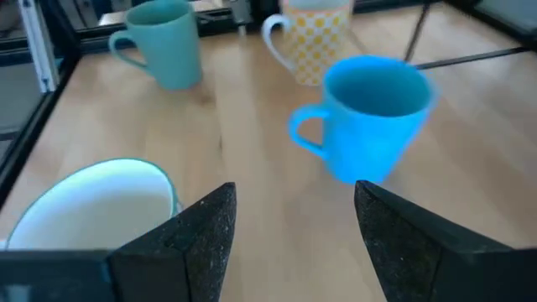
To get to the yellow-patterned mug near (314, 26), does the blue mug near (362, 101) need to travel up or down in the frame?
Up
Is the blue mug near (362, 101) too wide to fit between gripper fingers that open to 20 cm?
No
Horizontal centring check: should the blue mug near (362, 101) move left or right, with the camera held still?
Left
